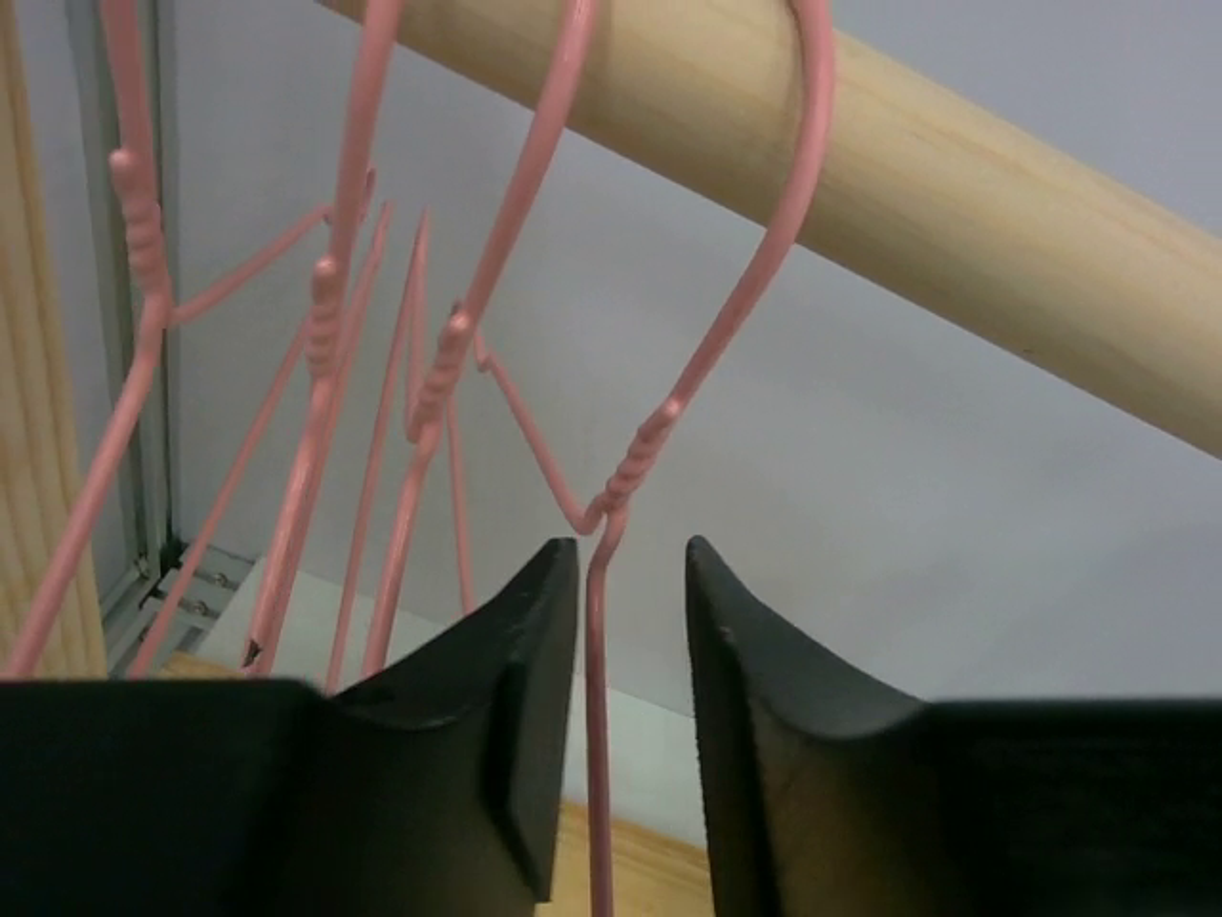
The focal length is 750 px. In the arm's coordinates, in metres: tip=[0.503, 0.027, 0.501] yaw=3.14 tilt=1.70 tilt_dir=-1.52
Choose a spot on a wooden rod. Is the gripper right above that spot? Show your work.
Wooden rod: at (944, 205)
Where the gripper would land: (625, 555)
Error right in the image ≈ 0.010 m
Error up in the image ≈ -0.003 m
Image right, in the arm's axes = (cos(yaw), sin(yaw)) = (cos(3.14), sin(3.14)) = (-1.000, 0.002)
Image up, in the arm's axes = (-sin(yaw), cos(yaw)) = (-0.002, -1.000)
Move = error right × image right + error up × image up = 0.010 × (-1.000, 0.002) + (-0.003) × (-0.002, -1.000) = (-0.010, 0.003) m
Goal = tip + move = (0.503, 0.027) + (-0.010, 0.003) = (0.493, 0.030) m
Length of the move = √((-0.010)² + 0.003²) = 0.010 m
Lined up (within 0.02 m)? 0.010 < 0.02, so yes
